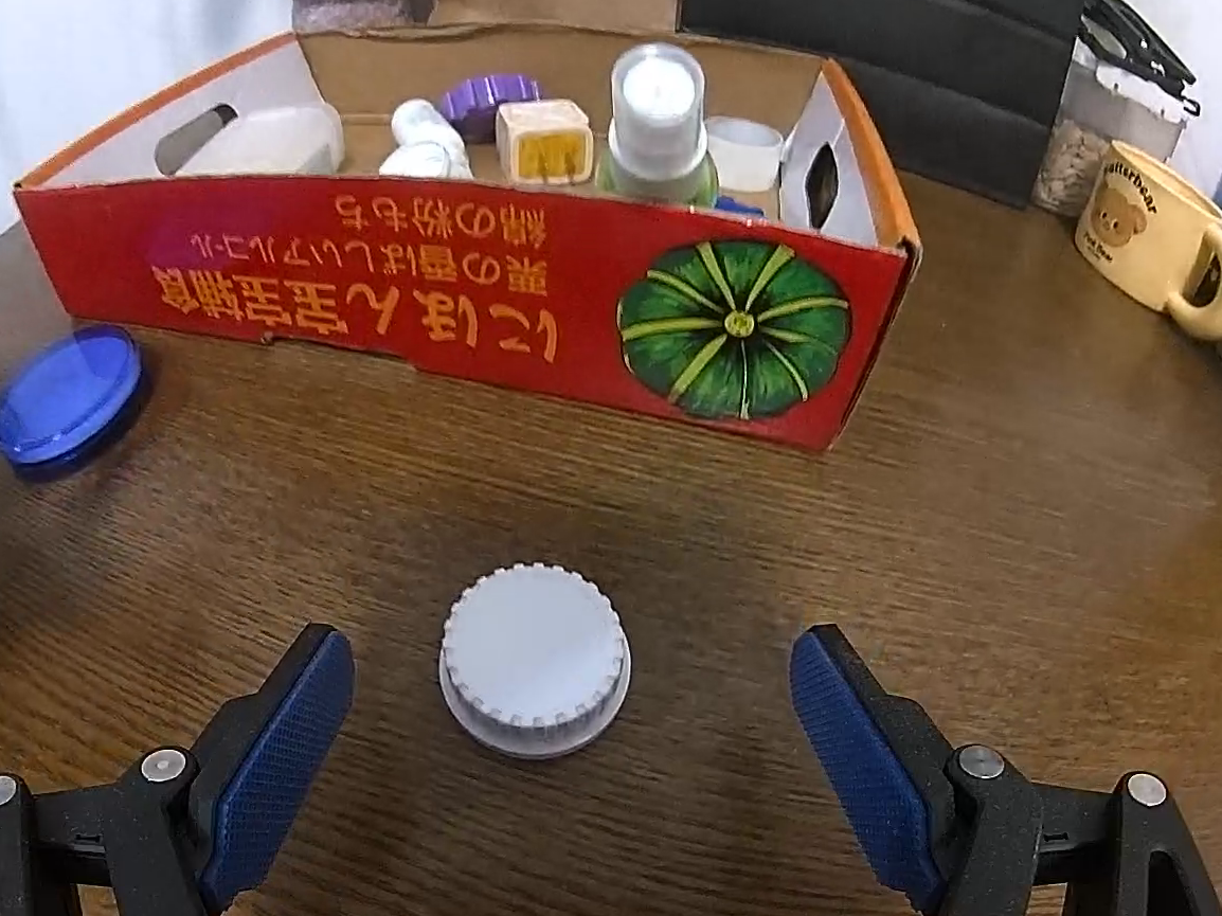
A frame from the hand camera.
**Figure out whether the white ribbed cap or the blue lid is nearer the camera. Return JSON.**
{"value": "white ribbed cap"}

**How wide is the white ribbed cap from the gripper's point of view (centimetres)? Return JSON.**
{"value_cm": 3.8}

